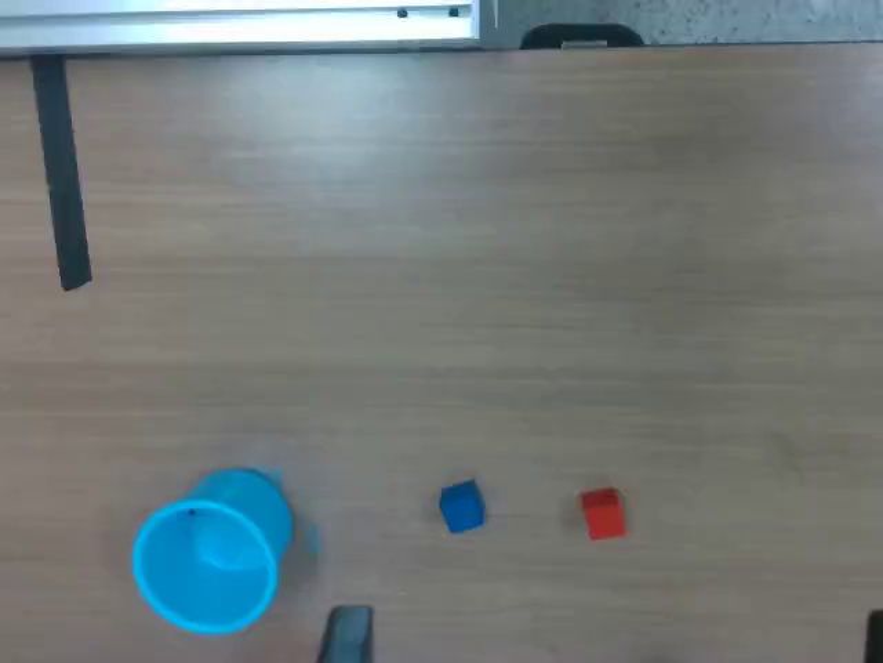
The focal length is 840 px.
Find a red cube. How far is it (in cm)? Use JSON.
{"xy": [602, 513], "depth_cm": 58.8}
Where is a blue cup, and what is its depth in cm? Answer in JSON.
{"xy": [209, 558], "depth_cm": 64.3}
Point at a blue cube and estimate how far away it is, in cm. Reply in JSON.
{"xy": [461, 506], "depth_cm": 59.6}
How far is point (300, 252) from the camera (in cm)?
58.5
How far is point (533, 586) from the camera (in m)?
0.636
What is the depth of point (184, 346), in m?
0.609
